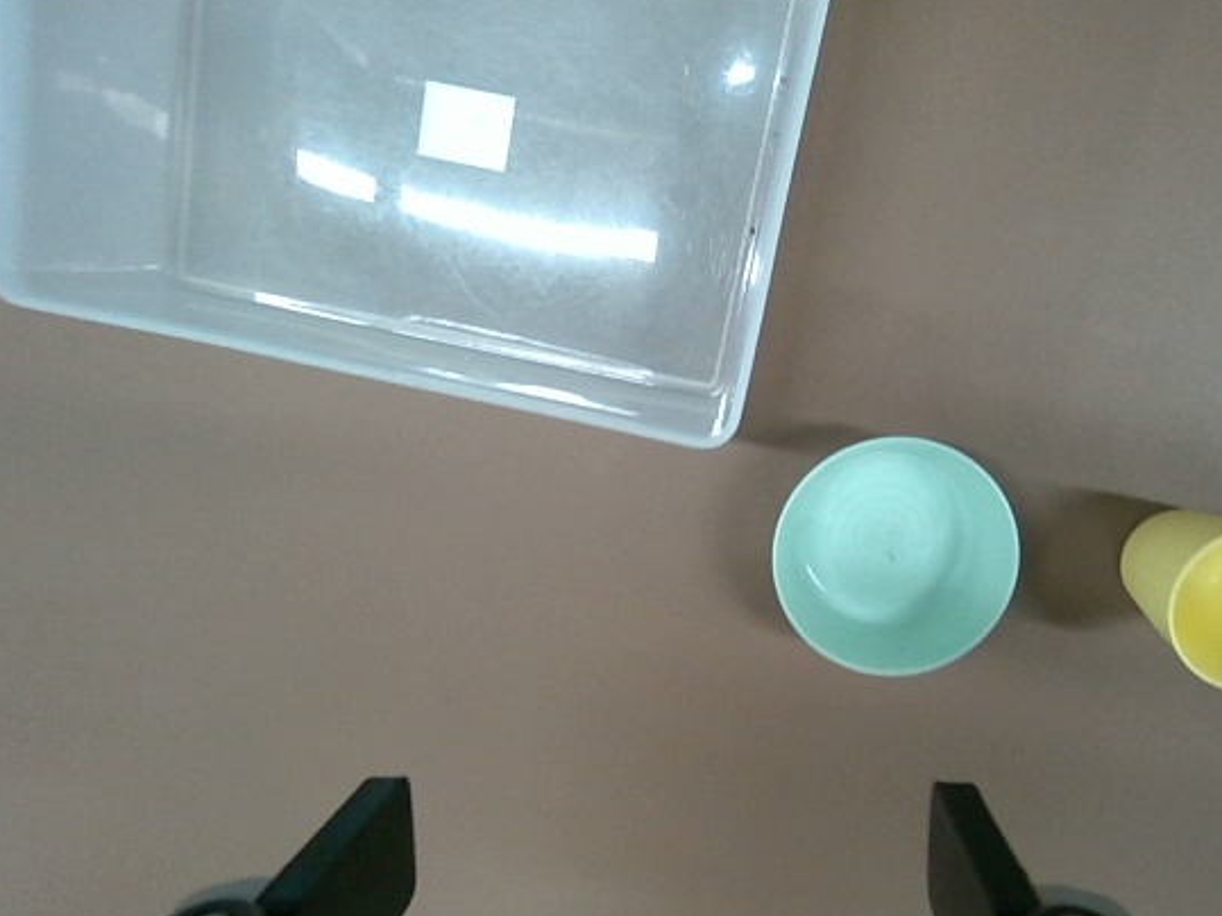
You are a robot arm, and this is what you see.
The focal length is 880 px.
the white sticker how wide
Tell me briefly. 46 millimeters or so.
